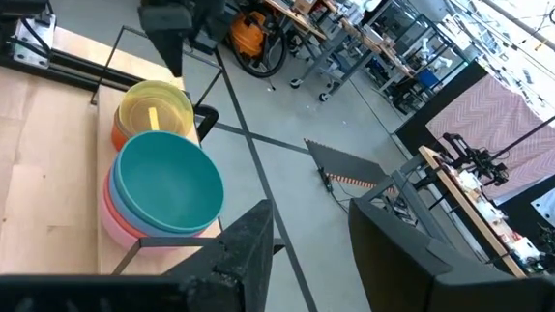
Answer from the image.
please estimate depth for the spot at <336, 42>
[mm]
Close to 3524 mm.
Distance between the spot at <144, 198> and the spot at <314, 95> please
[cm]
Roughly 386 cm.
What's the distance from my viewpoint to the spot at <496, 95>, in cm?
Its depth is about 419 cm.
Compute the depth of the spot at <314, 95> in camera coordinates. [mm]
Estimated at 4129 mm.
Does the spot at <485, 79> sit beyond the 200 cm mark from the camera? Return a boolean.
True
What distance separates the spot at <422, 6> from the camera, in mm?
Roughly 5114 mm from the viewpoint.
